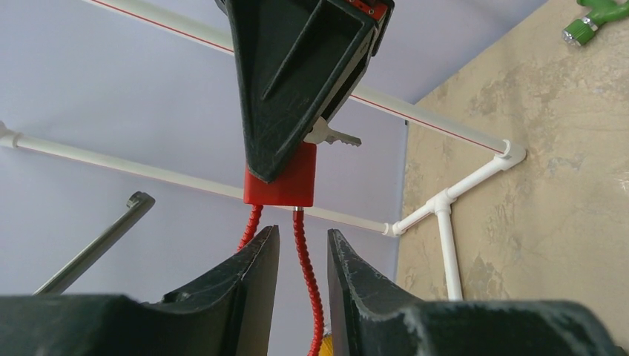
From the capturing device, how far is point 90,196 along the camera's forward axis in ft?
2.089

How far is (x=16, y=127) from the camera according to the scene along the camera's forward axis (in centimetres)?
62.7

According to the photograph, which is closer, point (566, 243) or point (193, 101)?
point (566, 243)

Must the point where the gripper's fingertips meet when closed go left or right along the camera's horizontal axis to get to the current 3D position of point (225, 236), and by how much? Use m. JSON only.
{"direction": "left", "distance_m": 0.203}

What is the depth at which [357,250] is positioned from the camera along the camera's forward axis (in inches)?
33.07

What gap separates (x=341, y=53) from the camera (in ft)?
0.425

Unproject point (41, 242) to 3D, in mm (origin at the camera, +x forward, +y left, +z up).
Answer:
(590, 522, -116)

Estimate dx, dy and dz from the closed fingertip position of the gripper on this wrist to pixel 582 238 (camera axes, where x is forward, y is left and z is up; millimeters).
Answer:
(293, -377, -56)

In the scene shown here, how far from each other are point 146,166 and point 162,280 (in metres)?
0.242

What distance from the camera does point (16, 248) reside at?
1.893ft

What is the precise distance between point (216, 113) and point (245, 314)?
0.771 meters

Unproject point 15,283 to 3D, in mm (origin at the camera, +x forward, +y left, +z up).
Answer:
(564, 543, -184)

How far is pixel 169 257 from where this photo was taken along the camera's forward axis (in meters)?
0.660

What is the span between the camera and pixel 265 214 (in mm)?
774

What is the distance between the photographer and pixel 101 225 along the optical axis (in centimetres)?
63.2

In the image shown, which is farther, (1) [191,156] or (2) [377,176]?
(2) [377,176]

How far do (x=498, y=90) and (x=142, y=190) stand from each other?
2.579ft

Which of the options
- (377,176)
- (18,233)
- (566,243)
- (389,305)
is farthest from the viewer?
(377,176)

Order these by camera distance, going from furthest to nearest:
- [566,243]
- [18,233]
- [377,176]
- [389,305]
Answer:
[377,176]
[18,233]
[566,243]
[389,305]

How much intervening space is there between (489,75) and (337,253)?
75.6 centimetres

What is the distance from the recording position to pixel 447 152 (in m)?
0.774

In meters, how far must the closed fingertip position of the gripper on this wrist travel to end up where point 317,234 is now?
0.668

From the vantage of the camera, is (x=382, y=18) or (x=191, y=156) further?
(x=191, y=156)

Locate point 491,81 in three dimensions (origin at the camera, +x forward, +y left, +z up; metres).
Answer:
(0.698, -0.380, 0.220)

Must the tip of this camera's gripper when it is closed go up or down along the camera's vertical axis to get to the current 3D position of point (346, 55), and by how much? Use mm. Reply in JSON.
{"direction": "up", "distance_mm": 75}

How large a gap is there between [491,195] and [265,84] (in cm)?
59.7

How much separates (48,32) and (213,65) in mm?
348
